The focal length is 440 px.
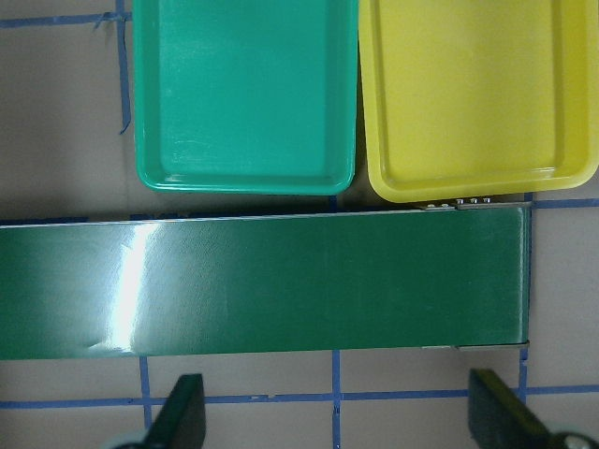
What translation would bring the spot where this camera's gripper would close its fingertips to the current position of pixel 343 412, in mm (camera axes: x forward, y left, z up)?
(401, -42, -184)

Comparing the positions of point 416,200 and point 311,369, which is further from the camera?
point 311,369

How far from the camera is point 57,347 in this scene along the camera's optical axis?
48.3 centimetres

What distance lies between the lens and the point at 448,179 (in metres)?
0.521

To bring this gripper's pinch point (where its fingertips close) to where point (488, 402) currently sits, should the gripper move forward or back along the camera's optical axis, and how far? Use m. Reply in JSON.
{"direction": "back", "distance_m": 0.031}

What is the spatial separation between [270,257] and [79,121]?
11.31 inches

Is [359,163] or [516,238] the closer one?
[516,238]

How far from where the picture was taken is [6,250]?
47.0cm

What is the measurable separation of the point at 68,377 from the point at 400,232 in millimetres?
459

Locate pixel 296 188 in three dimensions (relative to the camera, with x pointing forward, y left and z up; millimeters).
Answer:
(502, 6, 42)

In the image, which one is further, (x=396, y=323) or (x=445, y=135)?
(x=445, y=135)

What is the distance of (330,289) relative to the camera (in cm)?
47.1

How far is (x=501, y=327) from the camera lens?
18.72 inches

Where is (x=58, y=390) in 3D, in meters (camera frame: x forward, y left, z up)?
(0.565, 0.316, -0.216)

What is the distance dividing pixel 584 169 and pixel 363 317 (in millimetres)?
302

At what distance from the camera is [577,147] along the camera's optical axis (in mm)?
501

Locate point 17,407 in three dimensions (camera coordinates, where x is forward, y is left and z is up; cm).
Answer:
(56.9, 37.4, -24.1)

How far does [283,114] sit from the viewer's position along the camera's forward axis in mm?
516

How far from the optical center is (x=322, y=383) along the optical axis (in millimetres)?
557

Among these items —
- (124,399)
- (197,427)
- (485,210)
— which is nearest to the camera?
(197,427)

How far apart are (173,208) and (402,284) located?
0.937 ft

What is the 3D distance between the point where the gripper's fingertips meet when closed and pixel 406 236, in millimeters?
322

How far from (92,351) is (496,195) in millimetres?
502

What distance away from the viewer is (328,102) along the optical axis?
1.681ft

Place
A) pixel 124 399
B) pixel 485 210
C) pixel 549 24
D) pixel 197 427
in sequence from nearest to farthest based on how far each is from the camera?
1. pixel 197 427
2. pixel 485 210
3. pixel 549 24
4. pixel 124 399

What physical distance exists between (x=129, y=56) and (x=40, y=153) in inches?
6.32

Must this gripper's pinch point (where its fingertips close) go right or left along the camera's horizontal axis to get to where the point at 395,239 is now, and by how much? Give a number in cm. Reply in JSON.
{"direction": "right", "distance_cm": 8.8}
